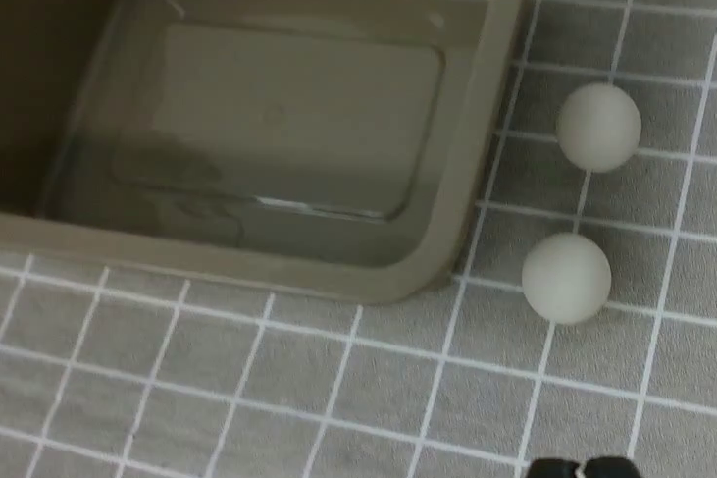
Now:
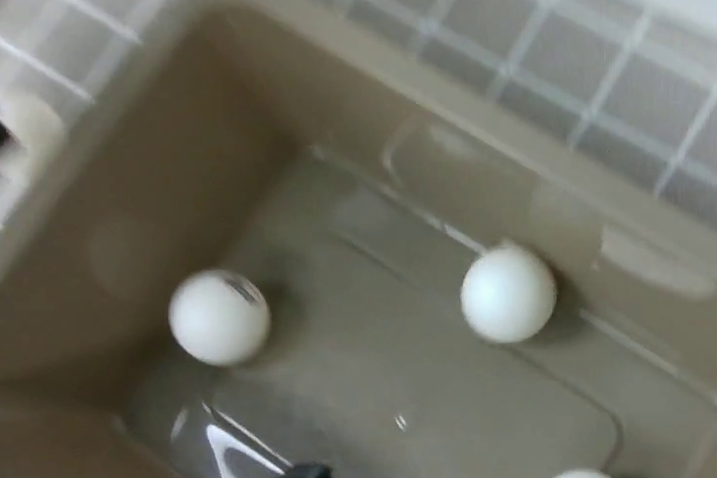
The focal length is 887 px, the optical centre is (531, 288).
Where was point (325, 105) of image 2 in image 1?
out of view
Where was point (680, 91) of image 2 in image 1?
out of view
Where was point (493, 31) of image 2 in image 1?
out of view
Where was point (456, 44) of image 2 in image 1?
out of view
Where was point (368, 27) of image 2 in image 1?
out of view
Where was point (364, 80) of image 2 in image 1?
out of view
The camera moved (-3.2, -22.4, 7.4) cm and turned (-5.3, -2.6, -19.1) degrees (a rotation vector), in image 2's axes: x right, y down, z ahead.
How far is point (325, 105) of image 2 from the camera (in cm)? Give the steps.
Same point in image 1: out of view, so can't triangulate
Depth ~ 38.9 cm
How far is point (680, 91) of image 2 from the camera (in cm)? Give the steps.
Same point in image 1: out of view, so can't triangulate
Depth ~ 42.3 cm
